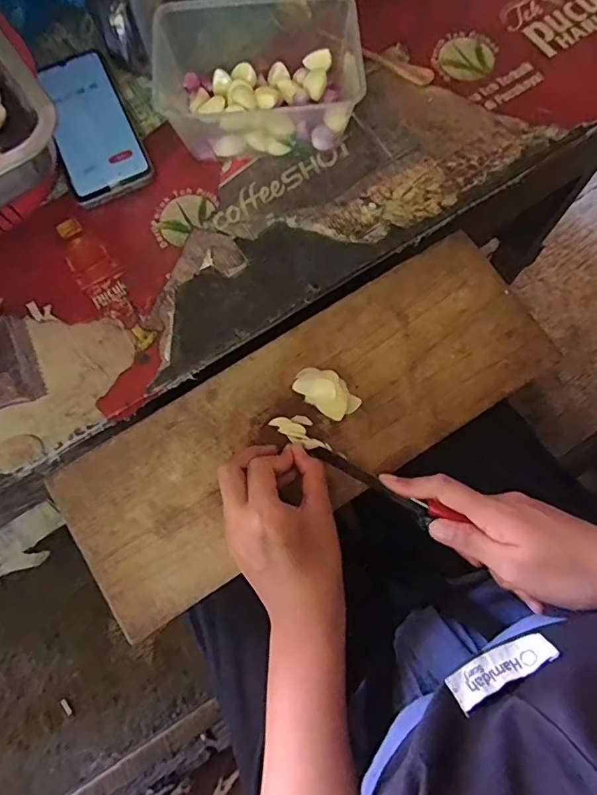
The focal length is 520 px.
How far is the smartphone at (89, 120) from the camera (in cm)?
49.2
